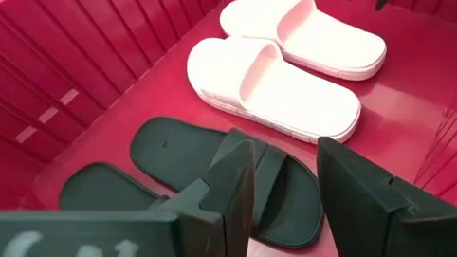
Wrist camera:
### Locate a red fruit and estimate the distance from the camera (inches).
Can't see any red fruit

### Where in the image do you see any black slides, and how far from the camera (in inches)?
[191, 162], 13.5 inches

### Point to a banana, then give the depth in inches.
Not visible

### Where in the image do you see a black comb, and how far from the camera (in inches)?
Black comb not found

